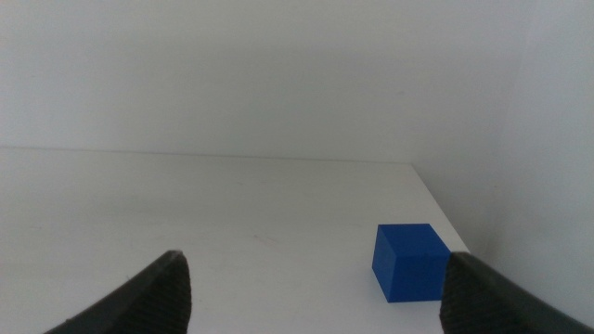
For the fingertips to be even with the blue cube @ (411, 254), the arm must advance 20.7 centimetres.
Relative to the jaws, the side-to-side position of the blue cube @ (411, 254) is 8.9 centimetres right.
